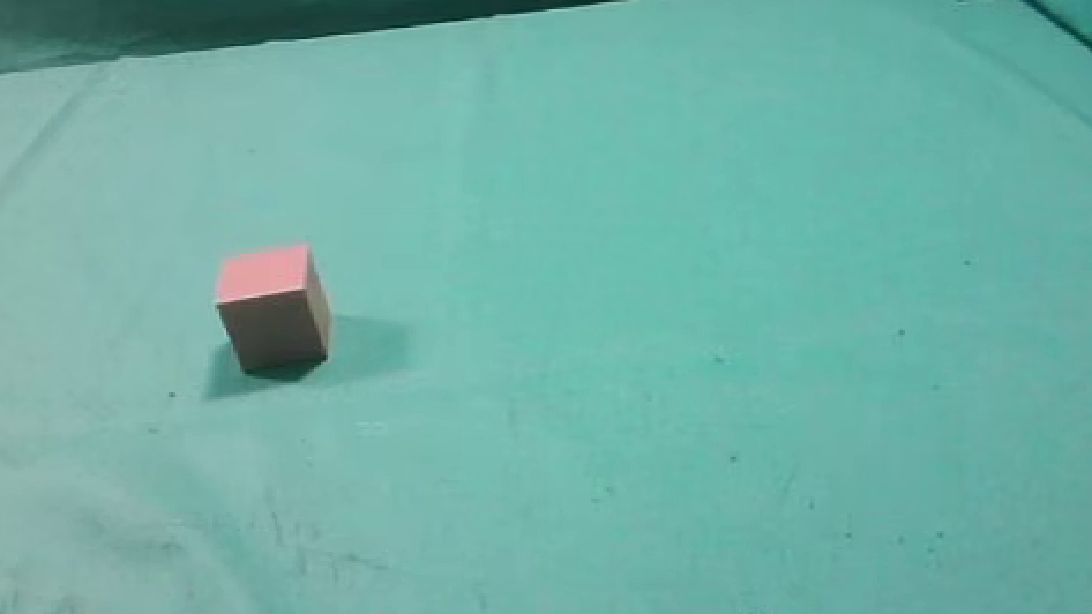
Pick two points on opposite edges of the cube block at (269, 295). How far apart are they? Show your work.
True span ≈ 3.8 cm
Edge pixels: (262, 253), (284, 369)
Span in pixels = √((284 - 262)² + (369 - 253)²) = 118 px
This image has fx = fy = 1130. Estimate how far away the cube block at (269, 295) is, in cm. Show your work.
Distance from the camera = focal length × true span / span in pixels = 1130 × 3.8 / 118 = 36.4 cm
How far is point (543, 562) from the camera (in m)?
0.304
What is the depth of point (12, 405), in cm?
37.5
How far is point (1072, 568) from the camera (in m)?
0.285
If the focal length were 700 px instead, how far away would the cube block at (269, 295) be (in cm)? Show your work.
Distance from the camera = focal length × true span / span in pixels = 700 × 3.8 / 118 = 22.5 cm
